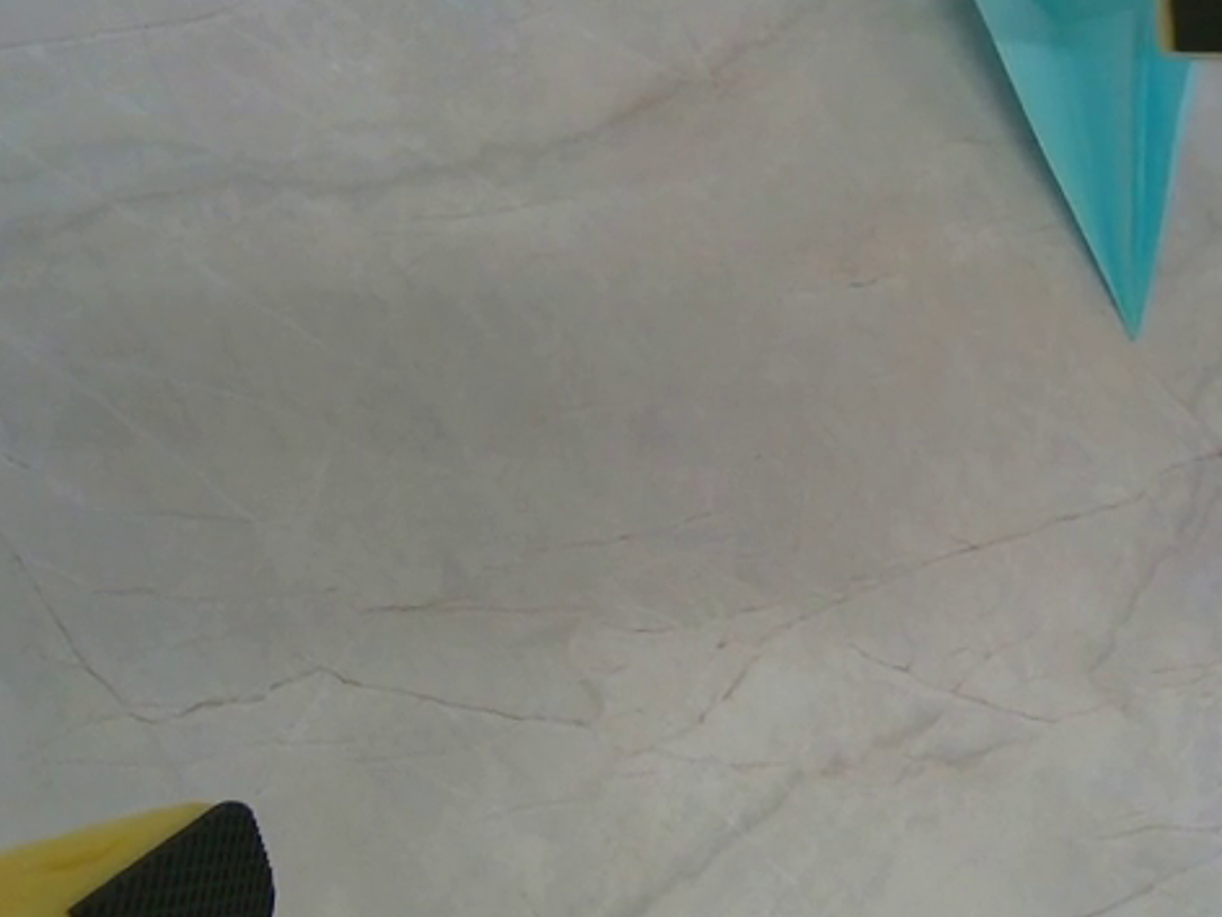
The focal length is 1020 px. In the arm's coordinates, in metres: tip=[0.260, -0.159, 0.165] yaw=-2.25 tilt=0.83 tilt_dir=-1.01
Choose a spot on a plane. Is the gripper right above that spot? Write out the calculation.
Plane: pixel (1078, 79)
Going straight down, the gripper lands at: (535, 826)
Gap right in the picture ≈ 0.151 m
Gap up in the picture ≈ 0.220 m
Picture right, in the arm's axes = (cos(yaw), sin(yaw)) = (cos(-2.25), sin(-2.25)) = (-0.628, -0.778)
Picture up, in the arm's axes = (-sin(yaw), cos(yaw)) = (0.778, -0.628)
Move = gap right × picture right + gap up × picture up = 0.151 × (-0.628, -0.778) + 0.220 × (0.778, -0.628) = (0.076, -0.256) m
Target = tip + move = (0.260, -0.159) + (0.076, -0.256) = (0.336, -0.415) m
Distance to move = √(0.076² + (-0.256)²) = 0.267 m
Lined up (within 0.02 m)? 0.267 ≥ 0.02, so no
